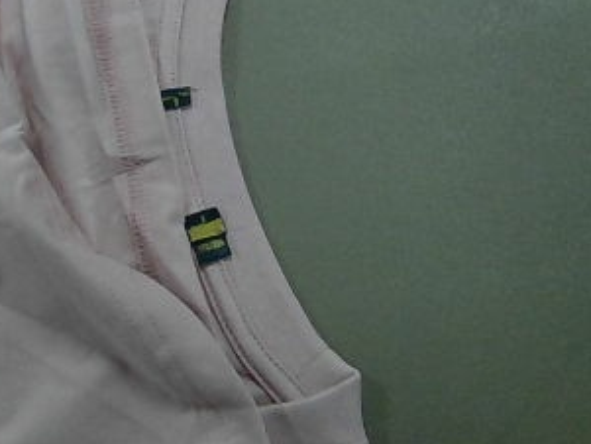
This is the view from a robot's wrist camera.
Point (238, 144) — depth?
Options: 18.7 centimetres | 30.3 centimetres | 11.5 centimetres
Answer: 30.3 centimetres
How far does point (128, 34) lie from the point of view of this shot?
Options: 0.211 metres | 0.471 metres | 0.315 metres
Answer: 0.315 metres
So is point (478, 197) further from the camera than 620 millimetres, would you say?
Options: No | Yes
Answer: No
